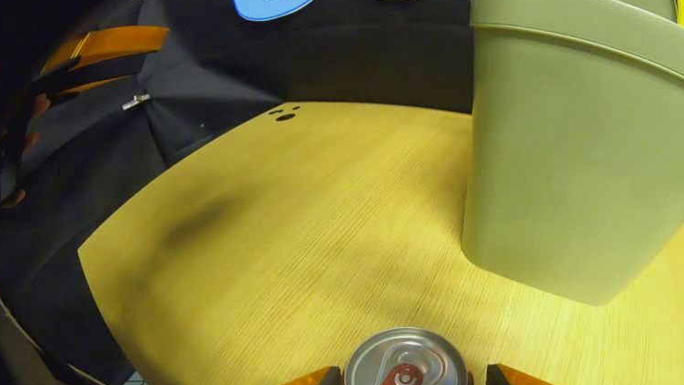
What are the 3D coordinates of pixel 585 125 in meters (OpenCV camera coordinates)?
(0.129, -0.053, 0.119)

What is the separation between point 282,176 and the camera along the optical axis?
461 millimetres

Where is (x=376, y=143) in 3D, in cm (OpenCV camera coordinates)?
(5.6, -9.6, 49.9)

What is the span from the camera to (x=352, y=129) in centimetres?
57.6

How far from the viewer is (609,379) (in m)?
0.105

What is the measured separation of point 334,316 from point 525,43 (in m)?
0.266

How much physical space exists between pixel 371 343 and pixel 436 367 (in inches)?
1.26

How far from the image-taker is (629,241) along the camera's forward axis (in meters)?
0.124

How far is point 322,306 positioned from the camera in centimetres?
24.1

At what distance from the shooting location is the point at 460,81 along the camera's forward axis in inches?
20.55

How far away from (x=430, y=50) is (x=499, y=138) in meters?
0.439

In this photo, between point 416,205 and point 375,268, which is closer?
point 375,268

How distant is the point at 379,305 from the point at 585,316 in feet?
0.620

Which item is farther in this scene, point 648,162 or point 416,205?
point 416,205

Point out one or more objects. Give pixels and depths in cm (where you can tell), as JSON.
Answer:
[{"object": "bin", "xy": [585, 150], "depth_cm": 12.6}, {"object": "wooden table", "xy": [282, 241], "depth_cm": 32.7}, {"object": "red pop can", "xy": [406, 380]}]

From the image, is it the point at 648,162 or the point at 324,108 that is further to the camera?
the point at 324,108

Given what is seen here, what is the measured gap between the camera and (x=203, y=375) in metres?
0.197

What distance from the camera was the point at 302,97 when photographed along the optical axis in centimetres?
80.8
